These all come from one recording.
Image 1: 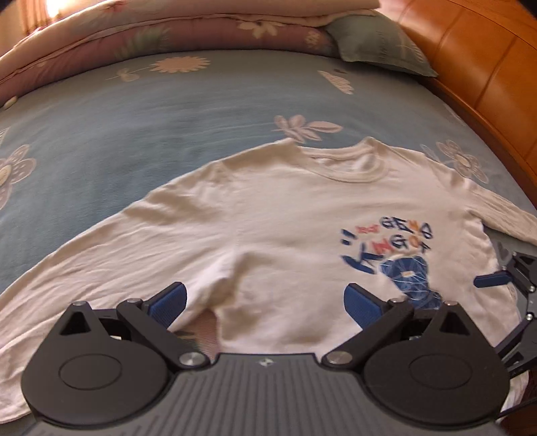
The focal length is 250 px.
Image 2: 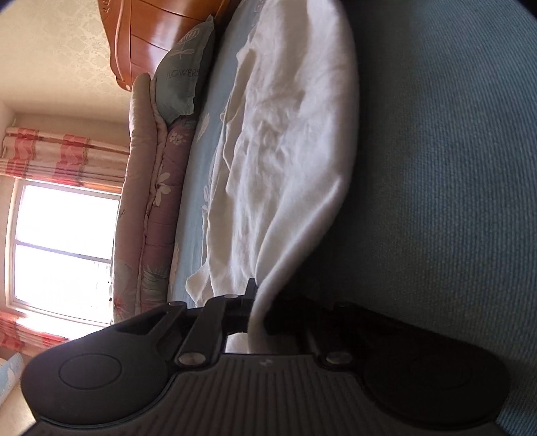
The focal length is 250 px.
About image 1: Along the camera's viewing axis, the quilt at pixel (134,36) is 48.5 centimetres out.
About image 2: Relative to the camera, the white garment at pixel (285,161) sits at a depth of 15.4 centimetres.
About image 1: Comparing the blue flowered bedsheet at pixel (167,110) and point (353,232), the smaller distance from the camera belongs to point (353,232).
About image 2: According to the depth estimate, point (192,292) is 28.5 centimetres from the camera.
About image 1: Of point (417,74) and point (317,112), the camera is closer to point (317,112).
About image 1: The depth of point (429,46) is 64.2 centimetres.
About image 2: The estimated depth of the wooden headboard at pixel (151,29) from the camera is 77.2 centimetres.
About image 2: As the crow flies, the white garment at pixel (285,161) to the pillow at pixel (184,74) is 75.9 centimetres.
